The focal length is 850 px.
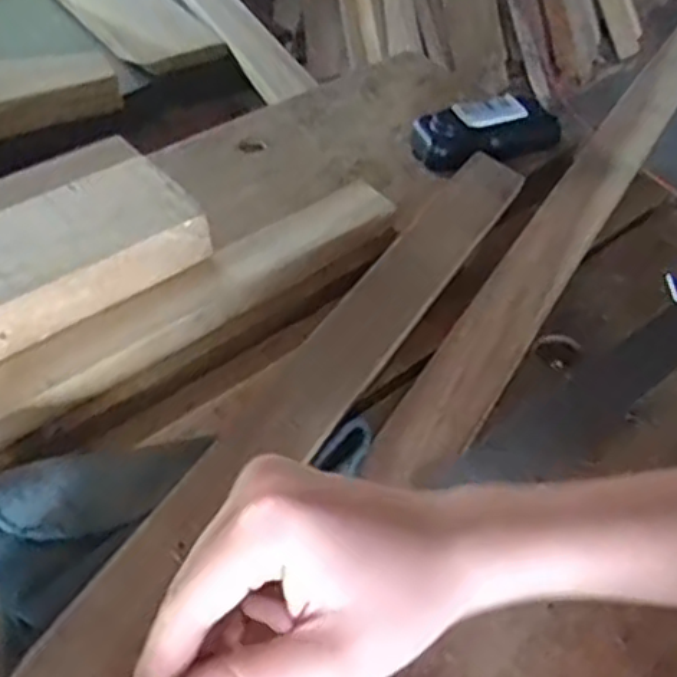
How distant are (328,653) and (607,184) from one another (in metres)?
0.41

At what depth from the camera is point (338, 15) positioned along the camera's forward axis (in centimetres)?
212.0

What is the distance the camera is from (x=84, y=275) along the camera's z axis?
45.0 cm

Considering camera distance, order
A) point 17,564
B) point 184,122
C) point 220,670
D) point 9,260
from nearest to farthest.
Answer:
point 220,670 < point 17,564 < point 9,260 < point 184,122

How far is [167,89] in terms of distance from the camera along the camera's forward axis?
2.797 ft

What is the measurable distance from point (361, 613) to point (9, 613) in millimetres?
167

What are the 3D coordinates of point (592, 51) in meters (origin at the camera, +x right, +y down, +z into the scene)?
(0.701, -0.791, 2.301)

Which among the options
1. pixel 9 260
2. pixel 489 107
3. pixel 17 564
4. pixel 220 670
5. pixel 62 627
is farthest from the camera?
pixel 489 107

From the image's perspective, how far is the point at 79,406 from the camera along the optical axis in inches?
17.88

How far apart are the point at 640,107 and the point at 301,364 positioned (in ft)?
1.23

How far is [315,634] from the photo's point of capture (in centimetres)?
27.9

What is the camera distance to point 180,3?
2.985 feet

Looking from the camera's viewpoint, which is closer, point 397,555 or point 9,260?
point 397,555

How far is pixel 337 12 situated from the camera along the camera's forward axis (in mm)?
2117

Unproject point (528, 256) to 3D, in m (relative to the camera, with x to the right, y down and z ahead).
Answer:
(0.118, -0.051, 0.522)

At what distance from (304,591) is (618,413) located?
23.4 cm

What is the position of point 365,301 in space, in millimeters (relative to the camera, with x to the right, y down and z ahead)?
(16, -22, 491)

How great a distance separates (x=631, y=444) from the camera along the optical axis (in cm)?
43.2

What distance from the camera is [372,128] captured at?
2.095 feet

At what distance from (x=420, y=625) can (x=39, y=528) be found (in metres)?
0.19

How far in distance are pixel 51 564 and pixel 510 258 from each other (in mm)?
312

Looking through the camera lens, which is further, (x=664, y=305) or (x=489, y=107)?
(x=489, y=107)

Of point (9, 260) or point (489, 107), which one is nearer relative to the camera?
point (9, 260)
